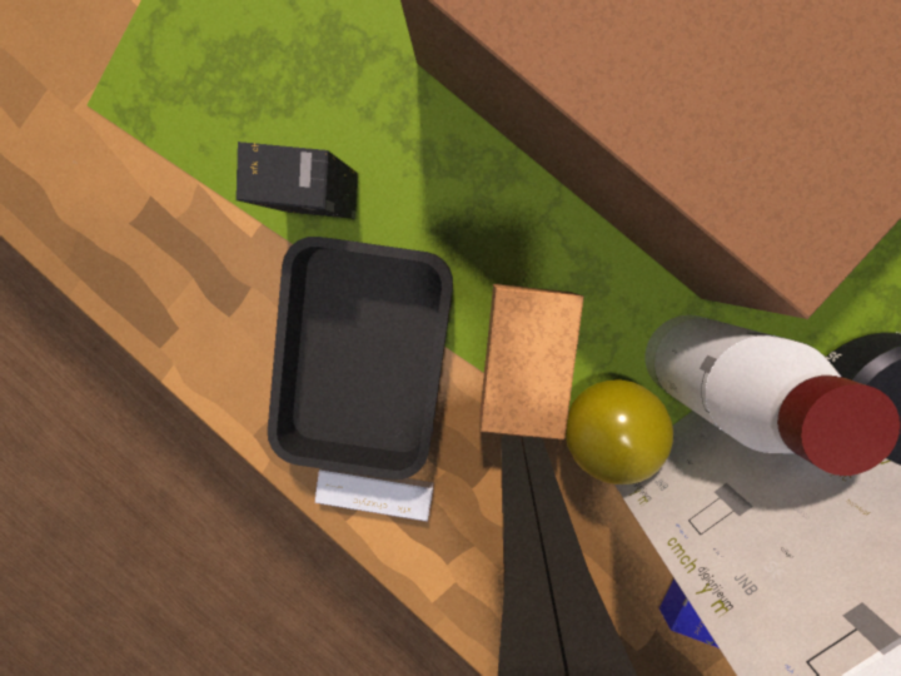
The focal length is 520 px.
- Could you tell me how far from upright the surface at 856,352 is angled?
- about 0°
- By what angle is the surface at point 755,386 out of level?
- about 69°
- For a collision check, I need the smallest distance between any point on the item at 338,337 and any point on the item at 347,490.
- about 0.01 meters
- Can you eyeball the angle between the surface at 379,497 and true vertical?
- about 90°
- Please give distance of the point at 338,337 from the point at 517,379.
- about 0.10 meters
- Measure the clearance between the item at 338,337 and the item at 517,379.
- about 0.02 meters
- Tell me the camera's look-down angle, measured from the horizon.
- about 81°
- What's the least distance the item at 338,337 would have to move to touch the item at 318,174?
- about 0.01 meters
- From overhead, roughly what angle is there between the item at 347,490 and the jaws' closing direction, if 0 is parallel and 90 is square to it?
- about 9°
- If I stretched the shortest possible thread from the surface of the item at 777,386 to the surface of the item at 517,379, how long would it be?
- about 0.04 meters
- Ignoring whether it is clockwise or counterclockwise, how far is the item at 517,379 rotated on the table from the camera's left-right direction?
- about 85°
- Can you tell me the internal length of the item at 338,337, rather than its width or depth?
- about 0.11 meters
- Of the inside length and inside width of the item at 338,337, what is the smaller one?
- about 0.07 meters
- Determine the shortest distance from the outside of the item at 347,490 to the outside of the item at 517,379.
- about 0.05 meters
